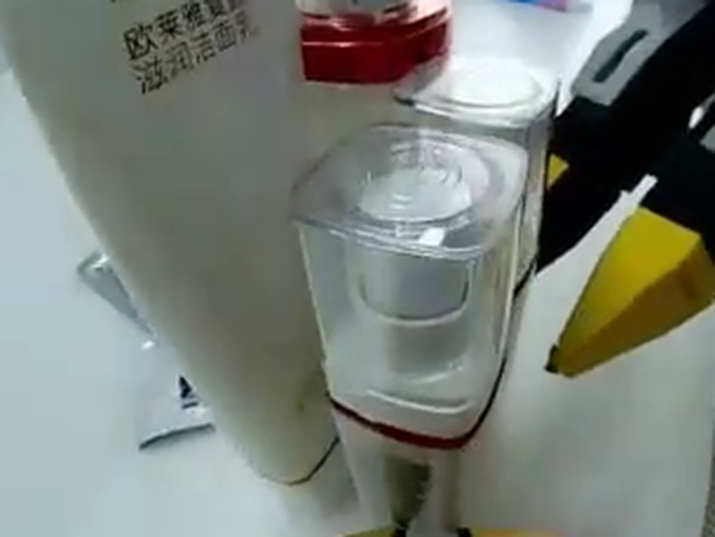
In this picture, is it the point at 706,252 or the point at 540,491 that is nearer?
the point at 706,252

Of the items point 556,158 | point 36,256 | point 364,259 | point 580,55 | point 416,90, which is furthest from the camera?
point 580,55

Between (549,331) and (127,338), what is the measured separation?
0.615 ft

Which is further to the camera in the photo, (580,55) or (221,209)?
(580,55)

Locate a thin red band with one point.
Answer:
[409, 434]

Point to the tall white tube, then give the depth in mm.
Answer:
[146,92], 55 mm

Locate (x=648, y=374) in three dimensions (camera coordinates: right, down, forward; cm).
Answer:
(11.5, 4.1, 17.0)

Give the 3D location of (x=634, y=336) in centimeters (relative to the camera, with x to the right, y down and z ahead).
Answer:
(6.6, 1.5, 10.5)

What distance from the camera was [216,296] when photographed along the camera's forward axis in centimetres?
7.7

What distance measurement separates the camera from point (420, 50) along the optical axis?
0.096 meters

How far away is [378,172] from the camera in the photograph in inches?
2.54

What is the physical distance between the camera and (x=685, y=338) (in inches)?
7.09

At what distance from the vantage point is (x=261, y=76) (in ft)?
0.232

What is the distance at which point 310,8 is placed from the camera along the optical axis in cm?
9.2

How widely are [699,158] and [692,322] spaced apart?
4.87 inches

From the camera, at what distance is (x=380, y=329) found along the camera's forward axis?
0.065 meters

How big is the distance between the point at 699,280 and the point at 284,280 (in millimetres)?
91

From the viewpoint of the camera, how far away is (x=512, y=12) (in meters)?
0.579

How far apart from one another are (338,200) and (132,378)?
0.562 feet
